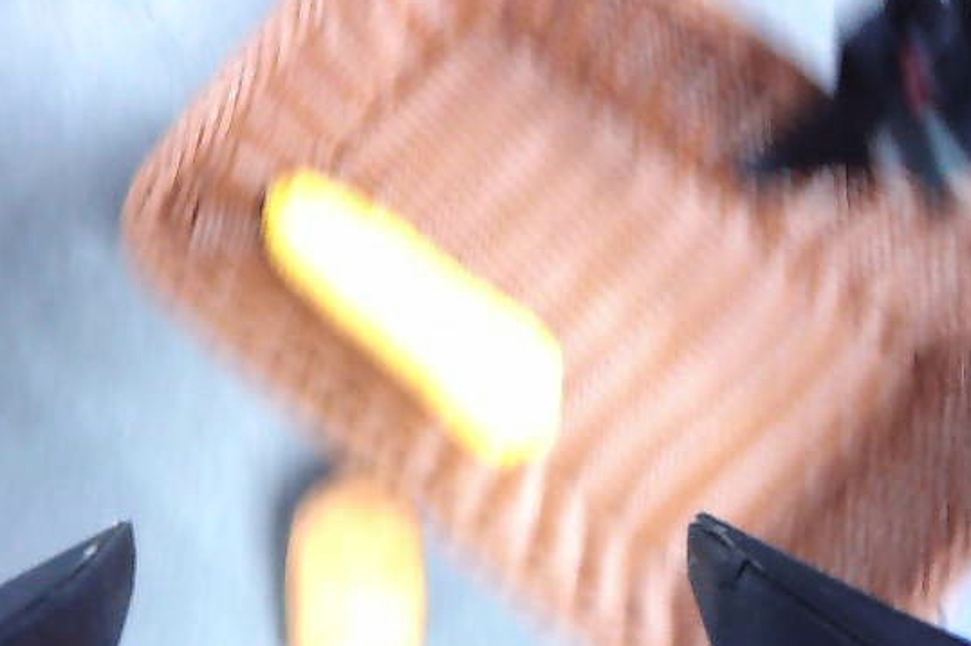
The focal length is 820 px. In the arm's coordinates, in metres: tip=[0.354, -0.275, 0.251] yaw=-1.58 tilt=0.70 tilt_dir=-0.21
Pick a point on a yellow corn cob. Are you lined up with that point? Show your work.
Yellow corn cob: pixel (412, 314)
Going straight down, the gripper lands at: (333, 611)
Offset right in the picture ≈ 0.024 m
Offset up in the picture ≈ 0.106 m
Picture right, in the arm's axes = (cos(yaw), sin(yaw)) = (cos(-1.58), sin(-1.58)) = (-0.009, -1.000)
Picture up, in the arm's axes = (-sin(yaw), cos(yaw)) = (1.000, -0.009)
Move = offset right × picture right + offset up × picture up = 0.024 × (-0.009, -1.000) + 0.106 × (1.000, -0.009) = (0.106, -0.025) m
Target = tip + move = (0.354, -0.275) + (0.106, -0.025) = (0.460, -0.300) m
Distance to move = √(0.106² + (-0.025)²) = 0.109 m
Lined up (within 0.02 m)? 0.109 ≥ 0.02, so no
